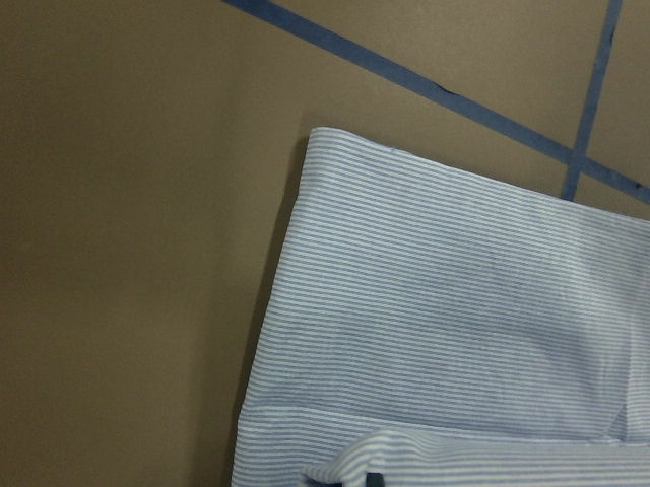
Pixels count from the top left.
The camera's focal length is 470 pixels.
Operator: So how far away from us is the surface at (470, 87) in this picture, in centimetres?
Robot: About 25.5 cm.
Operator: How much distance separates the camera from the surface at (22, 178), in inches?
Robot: About 7.4 in.
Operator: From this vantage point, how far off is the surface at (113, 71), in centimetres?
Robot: About 19.9 cm.
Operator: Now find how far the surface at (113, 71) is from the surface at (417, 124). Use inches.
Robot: About 5.7 in.
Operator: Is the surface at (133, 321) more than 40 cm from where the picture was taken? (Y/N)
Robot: N.
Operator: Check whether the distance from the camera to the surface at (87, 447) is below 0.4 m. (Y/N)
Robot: Y.
